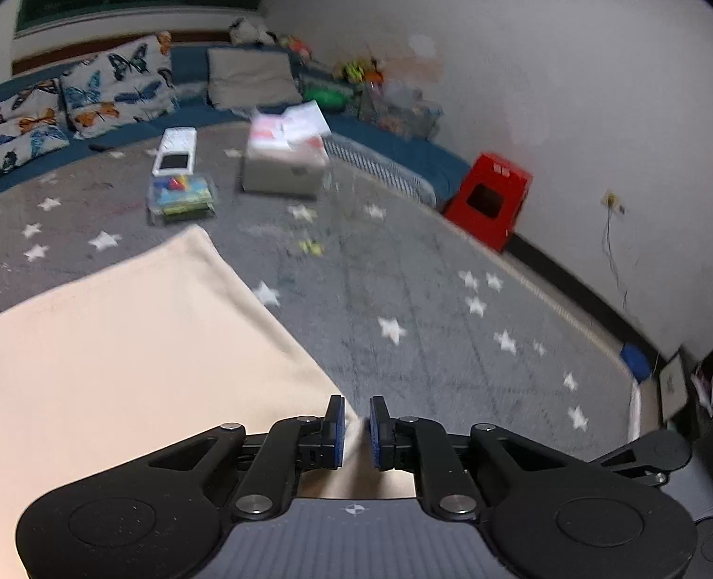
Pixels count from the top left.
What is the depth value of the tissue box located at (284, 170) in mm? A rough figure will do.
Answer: 342 mm
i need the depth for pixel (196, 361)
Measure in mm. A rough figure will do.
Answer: 183 mm
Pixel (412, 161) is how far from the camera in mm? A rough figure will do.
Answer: 1568 mm
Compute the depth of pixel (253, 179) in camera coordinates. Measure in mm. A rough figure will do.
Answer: 340 mm
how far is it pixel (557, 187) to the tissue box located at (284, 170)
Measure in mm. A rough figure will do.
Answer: 1832 mm
